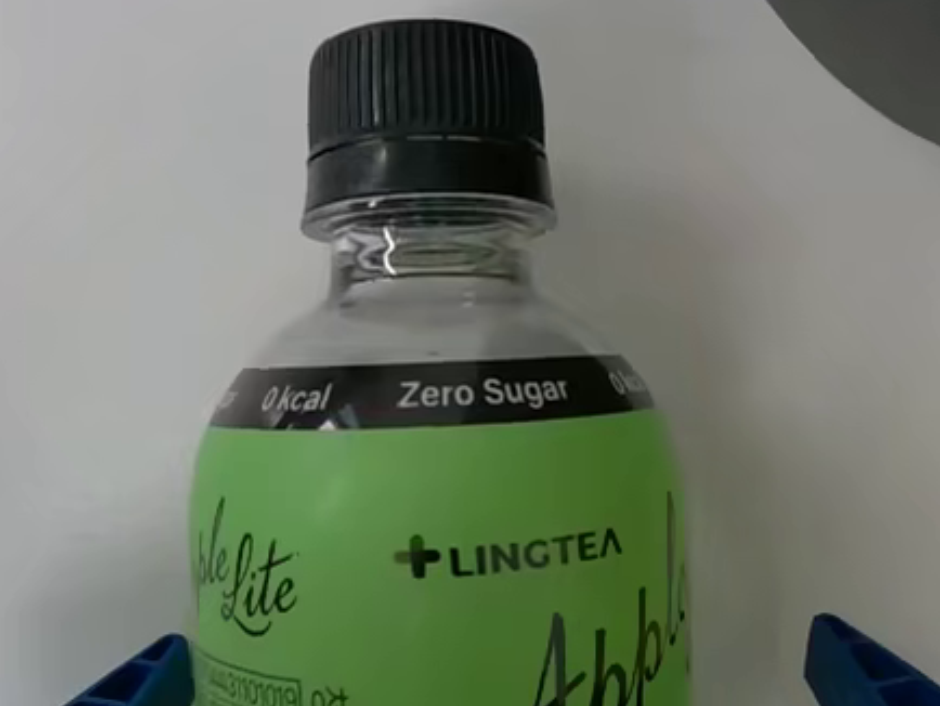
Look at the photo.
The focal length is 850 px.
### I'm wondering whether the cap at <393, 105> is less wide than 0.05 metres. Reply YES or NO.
YES

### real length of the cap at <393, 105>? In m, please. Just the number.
0.029

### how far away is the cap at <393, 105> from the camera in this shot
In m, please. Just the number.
0.098

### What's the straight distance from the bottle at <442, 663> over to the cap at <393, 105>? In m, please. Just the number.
0.062

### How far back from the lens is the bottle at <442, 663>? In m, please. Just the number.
0.083

